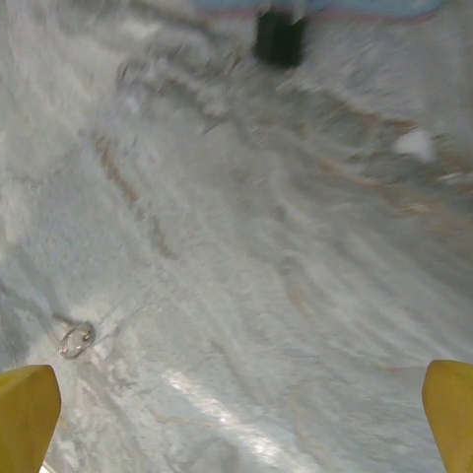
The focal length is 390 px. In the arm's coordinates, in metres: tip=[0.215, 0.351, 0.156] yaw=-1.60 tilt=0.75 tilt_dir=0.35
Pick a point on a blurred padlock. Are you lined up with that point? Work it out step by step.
Blurred padlock: pixel (279, 39)
Where the gripper would land, going straight down: (322, 353)
Error right in the picture ≈ -0.007 m
Error up in the picture ≈ 0.188 m
Picture right, in the arm's axes = (cos(yaw), sin(yaw)) = (cos(-1.60), sin(-1.60)) = (-0.029, -1.000)
Picture up, in the arm's axes = (-sin(yaw), cos(yaw)) = (1.000, -0.029)
Move = error right × picture right + error up × picture up = -0.007 × (-0.029, -1.000) + 0.188 × (1.000, -0.029) = (0.188, 0.002) m
Target = tip + move = (0.215, 0.351) + (0.188, 0.002) = (0.403, 0.353) m
Length of the move = √(0.188² + 0.002²) = 0.188 m
Lined up (within 0.02 m)? 0.188 ≥ 0.02, so no
